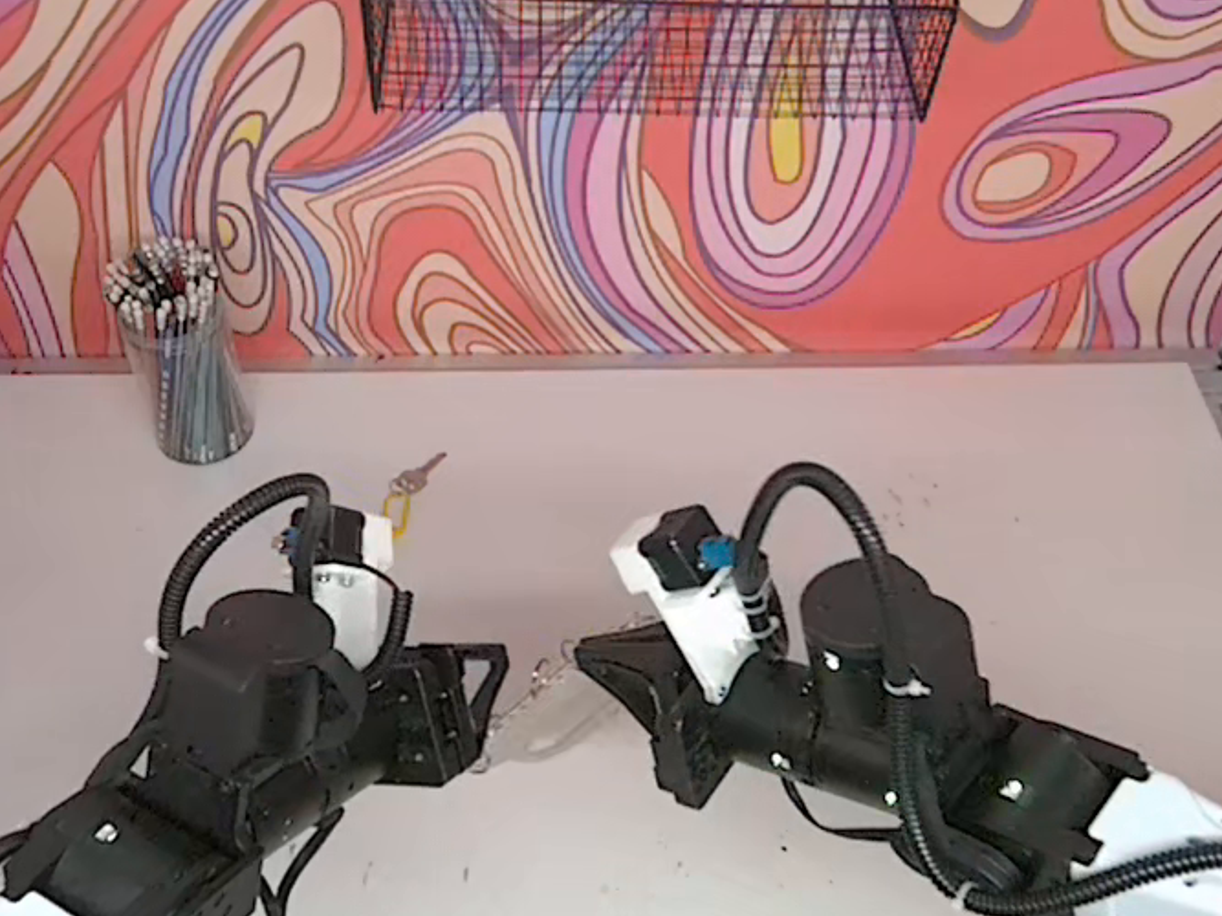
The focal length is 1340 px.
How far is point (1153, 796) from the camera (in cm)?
55.8
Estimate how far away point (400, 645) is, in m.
0.644
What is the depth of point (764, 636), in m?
0.651
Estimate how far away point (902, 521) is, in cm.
113.5
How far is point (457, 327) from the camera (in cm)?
126.0
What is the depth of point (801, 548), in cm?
110.7
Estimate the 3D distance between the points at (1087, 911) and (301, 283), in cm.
87.5
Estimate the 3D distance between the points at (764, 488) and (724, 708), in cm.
14.3
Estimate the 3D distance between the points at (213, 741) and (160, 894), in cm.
6.5
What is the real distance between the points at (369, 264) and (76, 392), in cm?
30.9
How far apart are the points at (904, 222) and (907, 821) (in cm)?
73.9
